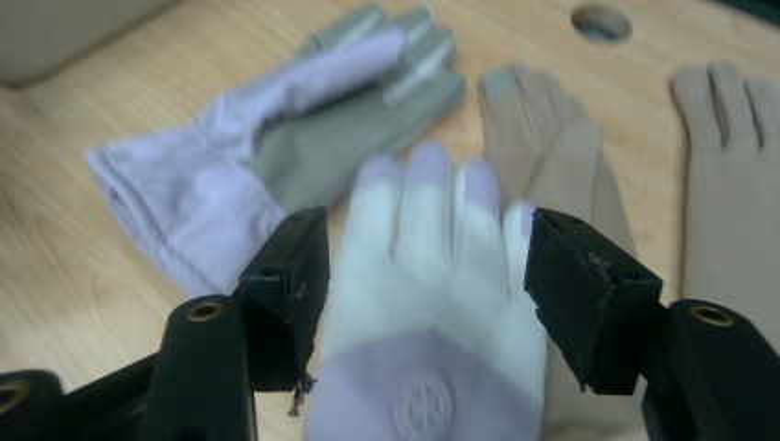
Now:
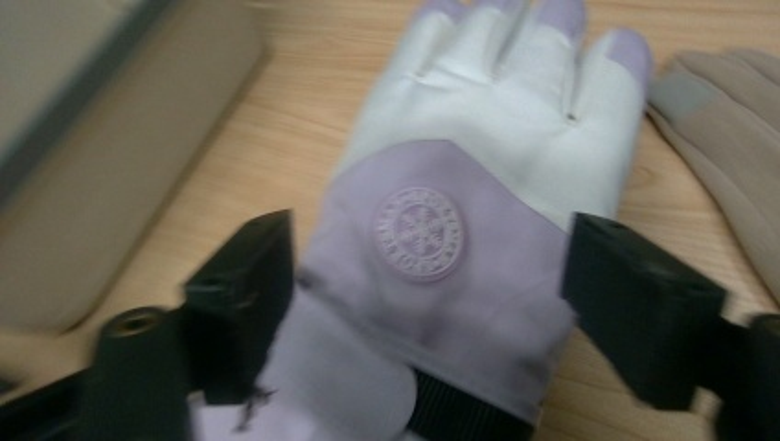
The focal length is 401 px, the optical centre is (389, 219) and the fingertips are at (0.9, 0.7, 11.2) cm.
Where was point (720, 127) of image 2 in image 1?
[506, 109]
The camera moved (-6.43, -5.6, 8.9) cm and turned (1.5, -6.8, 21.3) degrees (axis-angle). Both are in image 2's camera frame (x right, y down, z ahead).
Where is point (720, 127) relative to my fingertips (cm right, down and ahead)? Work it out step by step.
Match in image 1: (506, 109)
Lens distortion: small
With the camera's turn undone = (506, 109) rotated by (-1.5, 6.8, -21.3) degrees = (509, 72)
Shift in x = 509 - 720 = -211 px
Pixels from centre = 509 - 389 = 120 px
Depth = (focal length * move right - pixels from centre * move ahead) / shift = (401 * (-6.43) - 120 * 8.9) / (-211) = (-2578.43 - 1068) / (-211) = -3646.43 / (-211) = 17.3 cm
Right of the camera = (x - centre x) * depth / focal length = (720 - 389) * 17.3 / 401 = 14.3 cm
Down from the camera = (y - centre y) * depth / focal length = (127 - 219) * 17.3 / 401 = -4.0 cm
From the fingertips = (right, down, depth) - fingertips = (14.3, -4.0, 17.3) - (0.9, 0.7, 11.2) = (13.4, -4.7, 6.1) cm
Between the fingers? no
